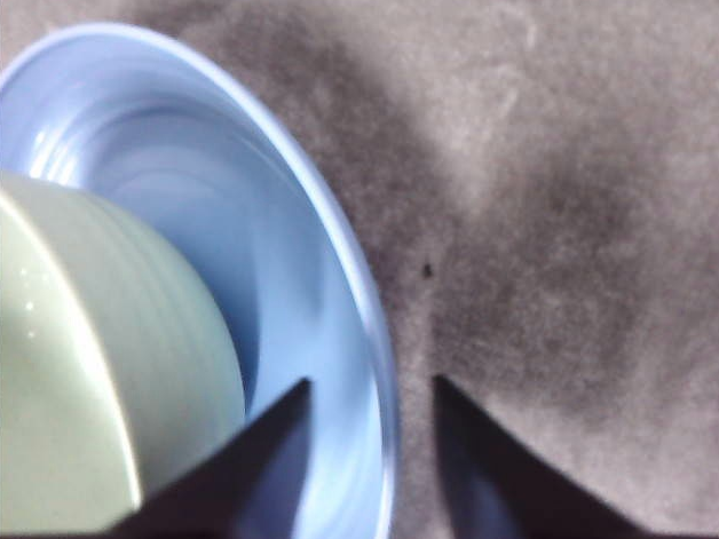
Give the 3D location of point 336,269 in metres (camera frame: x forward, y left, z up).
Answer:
(0.132, 0.006, 0.000)

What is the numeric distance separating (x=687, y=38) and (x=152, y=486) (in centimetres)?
12.8

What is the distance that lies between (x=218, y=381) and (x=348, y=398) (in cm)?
3.5

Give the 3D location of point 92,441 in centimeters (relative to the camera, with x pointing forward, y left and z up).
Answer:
(16.8, 8.6, -5.5)

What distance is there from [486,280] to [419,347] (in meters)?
0.025

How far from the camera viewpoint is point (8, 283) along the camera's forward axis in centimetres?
17.2

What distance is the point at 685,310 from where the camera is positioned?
99 millimetres

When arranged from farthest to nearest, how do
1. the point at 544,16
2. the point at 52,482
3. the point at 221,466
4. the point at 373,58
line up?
the point at 52,482 → the point at 373,58 → the point at 544,16 → the point at 221,466

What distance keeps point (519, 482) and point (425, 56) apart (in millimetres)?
91

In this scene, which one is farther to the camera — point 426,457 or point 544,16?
point 426,457

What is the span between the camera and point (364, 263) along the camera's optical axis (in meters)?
0.116

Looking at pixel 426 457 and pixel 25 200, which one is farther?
pixel 426 457

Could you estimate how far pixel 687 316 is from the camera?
9.9cm

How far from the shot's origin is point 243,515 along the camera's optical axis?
2.96 inches

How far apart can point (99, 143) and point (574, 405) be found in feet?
0.515

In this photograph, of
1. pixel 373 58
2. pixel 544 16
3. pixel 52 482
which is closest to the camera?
pixel 544 16

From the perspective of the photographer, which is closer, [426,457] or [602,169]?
[602,169]

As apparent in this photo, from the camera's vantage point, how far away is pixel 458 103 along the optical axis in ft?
0.380

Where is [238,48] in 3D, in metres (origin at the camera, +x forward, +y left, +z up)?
(0.146, 0.034, 0.062)

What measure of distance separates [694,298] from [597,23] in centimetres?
5.6

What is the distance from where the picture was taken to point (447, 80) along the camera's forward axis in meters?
0.116

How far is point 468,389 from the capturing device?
0.126 meters

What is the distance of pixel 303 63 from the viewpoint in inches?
5.32
